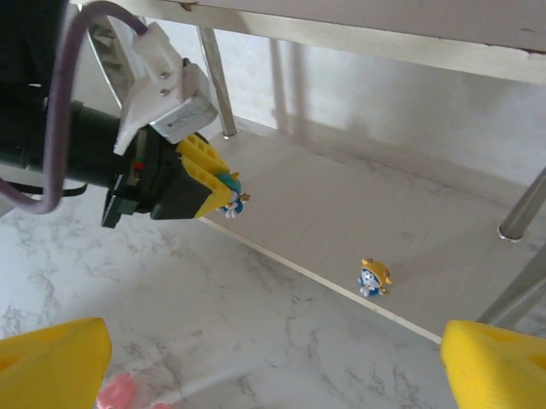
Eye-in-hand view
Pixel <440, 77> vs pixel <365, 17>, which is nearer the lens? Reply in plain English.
Pixel <365, 17> is nearer.
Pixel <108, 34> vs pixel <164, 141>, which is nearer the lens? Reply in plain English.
Pixel <164, 141> is nearer.
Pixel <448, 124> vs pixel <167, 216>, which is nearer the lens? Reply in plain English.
Pixel <167, 216> is nearer.
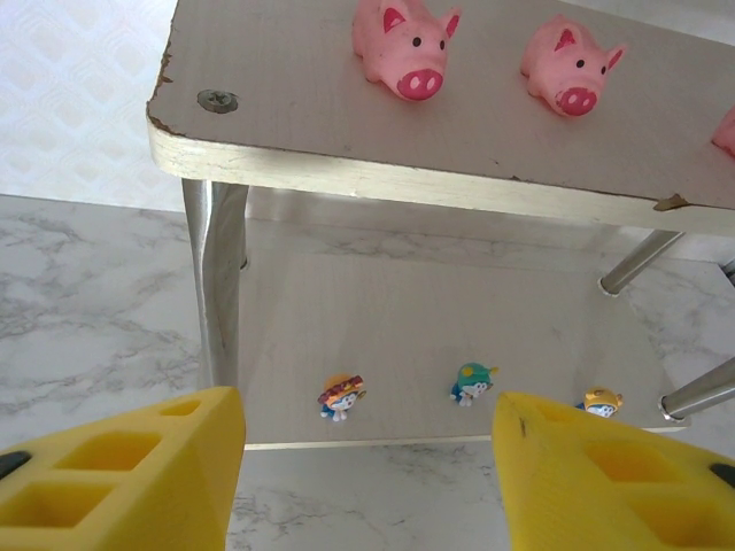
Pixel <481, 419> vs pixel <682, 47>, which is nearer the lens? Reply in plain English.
Pixel <682, 47> is nearer.
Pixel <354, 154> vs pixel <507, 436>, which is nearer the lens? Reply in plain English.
Pixel <507, 436> is nearer.
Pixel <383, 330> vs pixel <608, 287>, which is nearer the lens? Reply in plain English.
Pixel <383, 330> is nearer.
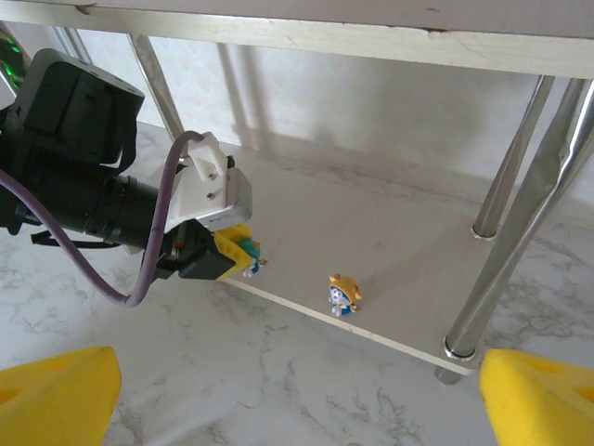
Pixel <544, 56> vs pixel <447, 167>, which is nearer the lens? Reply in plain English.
Pixel <544, 56> is nearer.
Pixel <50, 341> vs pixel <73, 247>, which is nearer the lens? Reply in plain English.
Pixel <73, 247> is nearer.
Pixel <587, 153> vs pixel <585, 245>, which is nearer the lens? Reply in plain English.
Pixel <587, 153> is nearer.
